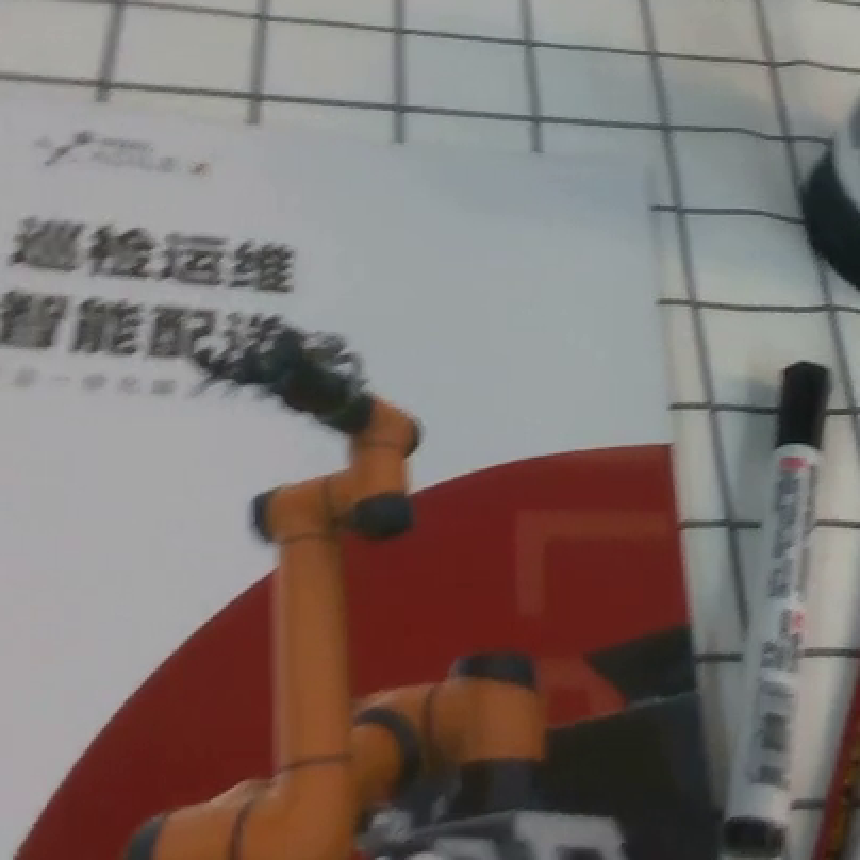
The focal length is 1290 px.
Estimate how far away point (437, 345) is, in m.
0.387
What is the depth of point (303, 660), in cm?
32.4
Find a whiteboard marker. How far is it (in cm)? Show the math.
Pixel: (761, 765)
Endpoints: (753, 607), (803, 613)
Size in the image = sqrt((803 - 753)^2 + (613 - 607)^2) = 50 px
Real size ≈ 1.3 cm
Distance = focal length * real size / size in the image = 1290 * 1.3 / 50 = 33.5 cm
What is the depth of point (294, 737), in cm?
31.3
